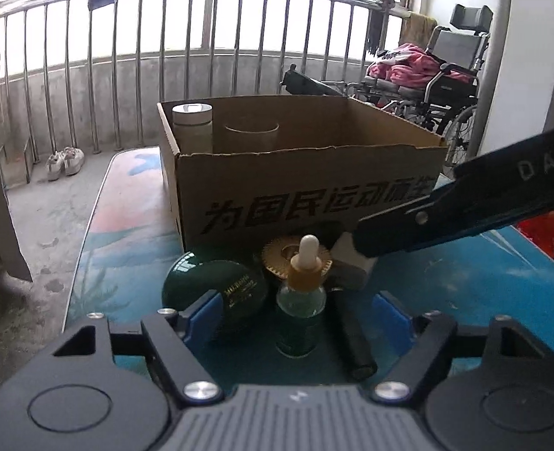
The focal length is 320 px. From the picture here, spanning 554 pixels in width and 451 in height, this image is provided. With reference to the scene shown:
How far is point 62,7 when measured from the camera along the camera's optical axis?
128.9cm

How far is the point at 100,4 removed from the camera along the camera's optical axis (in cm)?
107.1

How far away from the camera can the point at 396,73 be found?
4.615 ft

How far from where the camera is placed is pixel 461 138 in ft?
5.00

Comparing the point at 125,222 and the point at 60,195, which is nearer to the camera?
the point at 125,222

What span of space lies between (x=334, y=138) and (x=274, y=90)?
1655 millimetres

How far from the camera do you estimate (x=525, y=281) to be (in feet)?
1.03

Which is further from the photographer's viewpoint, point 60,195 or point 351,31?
point 351,31

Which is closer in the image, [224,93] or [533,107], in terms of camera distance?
[533,107]

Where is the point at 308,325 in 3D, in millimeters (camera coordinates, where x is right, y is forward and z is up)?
(21, 212, -68)

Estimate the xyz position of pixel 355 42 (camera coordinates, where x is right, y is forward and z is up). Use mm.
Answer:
(532, 1960, 1283)

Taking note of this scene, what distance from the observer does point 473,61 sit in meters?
1.40

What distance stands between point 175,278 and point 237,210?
0.09 m

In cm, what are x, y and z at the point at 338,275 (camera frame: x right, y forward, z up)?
(5.7, 29.7, -4.7)

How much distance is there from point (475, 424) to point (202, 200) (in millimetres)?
253

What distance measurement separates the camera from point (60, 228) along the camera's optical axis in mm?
1139

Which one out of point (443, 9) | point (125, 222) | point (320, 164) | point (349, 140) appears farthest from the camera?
point (443, 9)

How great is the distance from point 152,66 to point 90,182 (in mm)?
801

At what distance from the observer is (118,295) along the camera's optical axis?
270 millimetres

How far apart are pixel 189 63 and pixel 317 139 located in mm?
1619

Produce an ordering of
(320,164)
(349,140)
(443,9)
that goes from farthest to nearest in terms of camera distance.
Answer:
1. (443,9)
2. (349,140)
3. (320,164)

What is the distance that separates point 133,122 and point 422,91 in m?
1.69

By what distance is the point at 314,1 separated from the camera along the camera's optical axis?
67.53 inches
